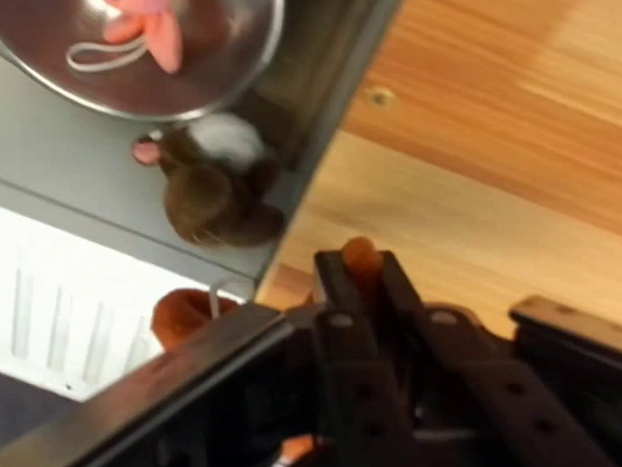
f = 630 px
1. From the camera, how far is the surface at (498, 203)?
[A] 186 millimeters
[B] 106 millimeters
A
2. camera to the brown plush toy at (211, 197) distance pls
[A] 216 millimeters
[B] 326 millimeters
[C] 493 millimeters
A
3. How far is it from the surface at (498, 203) over to the brown plush toy at (211, 197)?
[A] 94 millimeters
[B] 165 millimeters
A
4. What's the depth to the surface at (451, 235)?
[A] 603 millimeters
[B] 287 millimeters
[C] 198 millimeters
[D] 416 millimeters
C
5. Am I right that the surface at (526, 103) is closer to the camera than the surface at (190, 116), or not?
[A] No
[B] Yes
B
6. Can you tell how far the surface at (620, 154) is from the camera?
[A] 170 millimeters
[B] 266 millimeters
A
7. From where this photo was taken, how far away is the surface at (20, 121)?
[A] 264 millimeters
[B] 1291 millimeters
[C] 761 millimeters
[D] 448 millimeters
A
